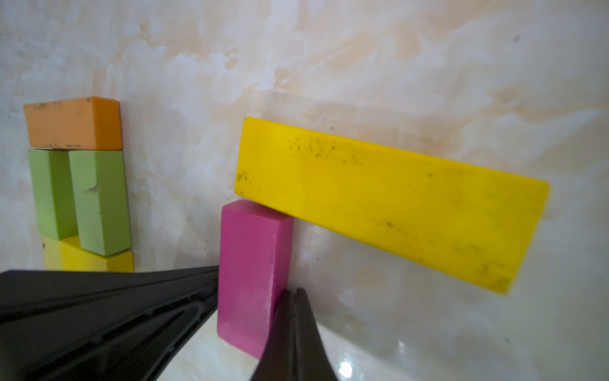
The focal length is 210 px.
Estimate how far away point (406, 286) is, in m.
0.081
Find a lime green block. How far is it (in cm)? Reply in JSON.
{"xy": [98, 170], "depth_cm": 12.5}
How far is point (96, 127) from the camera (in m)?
0.122
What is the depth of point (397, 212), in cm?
6.6
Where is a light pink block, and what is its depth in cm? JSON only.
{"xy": [257, 229], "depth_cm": 8.2}
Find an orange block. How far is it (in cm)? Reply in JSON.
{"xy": [79, 123], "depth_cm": 12.6}
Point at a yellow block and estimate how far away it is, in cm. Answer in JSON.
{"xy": [447, 213], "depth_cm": 6.1}
